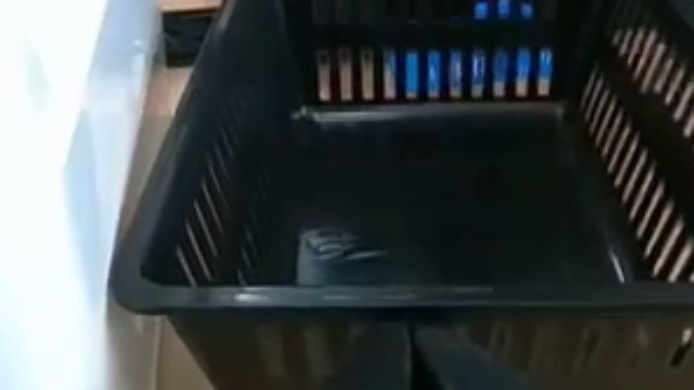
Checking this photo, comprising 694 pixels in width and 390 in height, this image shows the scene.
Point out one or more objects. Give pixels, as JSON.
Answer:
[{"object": "black mesh basket", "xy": [487, 166]}]

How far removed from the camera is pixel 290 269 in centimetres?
20.9

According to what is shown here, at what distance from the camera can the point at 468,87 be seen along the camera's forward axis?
27.0 cm

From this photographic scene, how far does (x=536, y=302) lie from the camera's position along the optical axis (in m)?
0.114

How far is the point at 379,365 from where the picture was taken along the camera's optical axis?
85 millimetres

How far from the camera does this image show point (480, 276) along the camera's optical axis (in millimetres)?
203

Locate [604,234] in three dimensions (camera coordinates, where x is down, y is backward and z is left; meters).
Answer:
(0.011, -0.216, -0.073)

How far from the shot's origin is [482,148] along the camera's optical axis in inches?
9.98

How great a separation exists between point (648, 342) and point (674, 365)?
0.011m

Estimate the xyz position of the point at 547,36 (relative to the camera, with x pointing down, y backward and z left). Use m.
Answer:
(-0.053, -0.257, -0.067)

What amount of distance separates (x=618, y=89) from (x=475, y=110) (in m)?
0.054

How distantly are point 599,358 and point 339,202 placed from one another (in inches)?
4.84

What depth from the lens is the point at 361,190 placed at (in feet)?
0.788

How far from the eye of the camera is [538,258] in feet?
0.687
